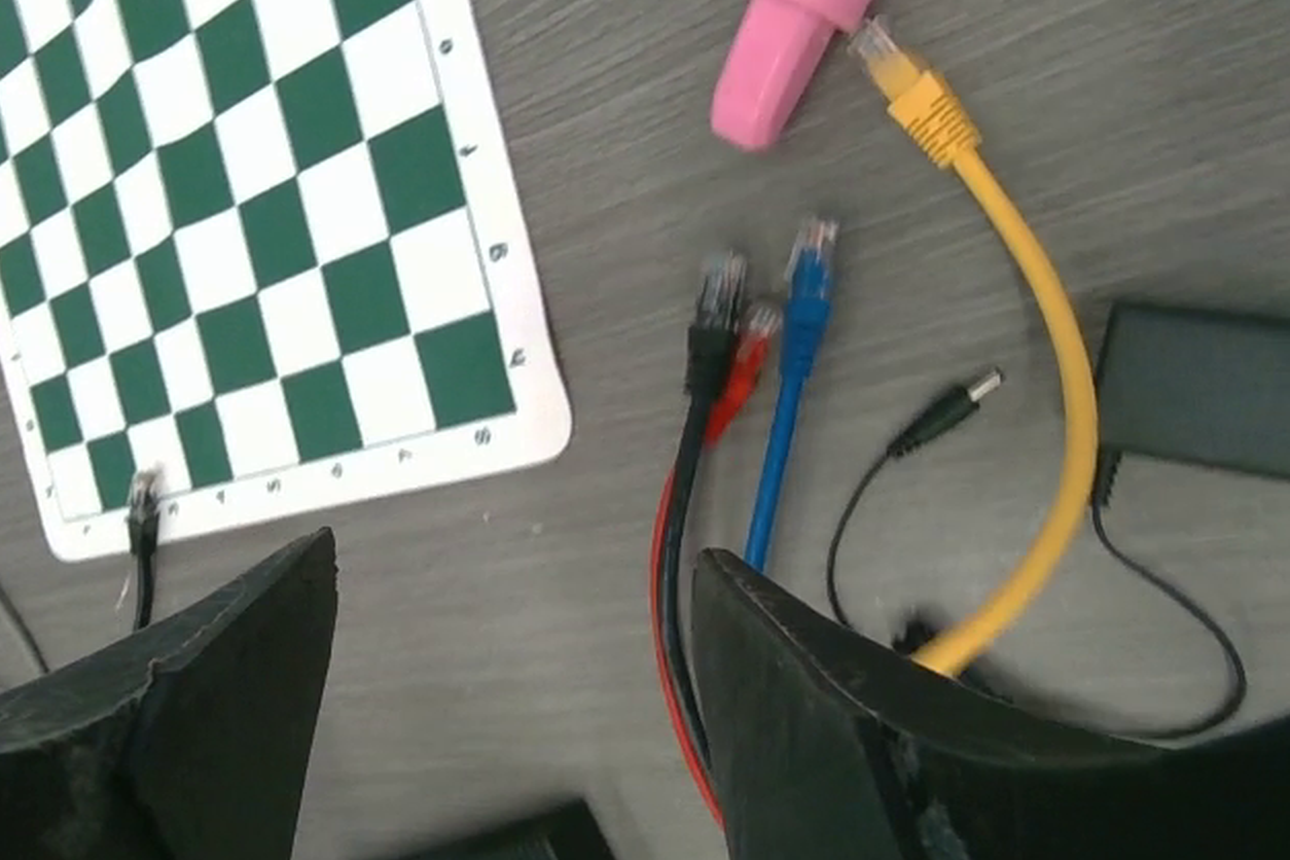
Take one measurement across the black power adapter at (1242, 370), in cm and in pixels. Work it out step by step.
Actual span ≈ 3.5 cm
Edge pixels: (1241, 473), (1243, 312)
Apparent span = √((1243 - 1241)² + (473 - 312)²) = 161 px
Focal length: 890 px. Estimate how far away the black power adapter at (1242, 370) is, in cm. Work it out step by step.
Depth = focal length × actual span / apparent span = 890 × 3.5 / 161 = 19.3 cm
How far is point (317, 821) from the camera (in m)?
0.41
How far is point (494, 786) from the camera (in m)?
0.35
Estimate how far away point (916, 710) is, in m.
0.08
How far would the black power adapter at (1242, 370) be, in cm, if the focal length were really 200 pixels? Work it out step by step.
Depth = focal length × actual span / apparent span = 200 × 3.5 / 161 = 4.3 cm
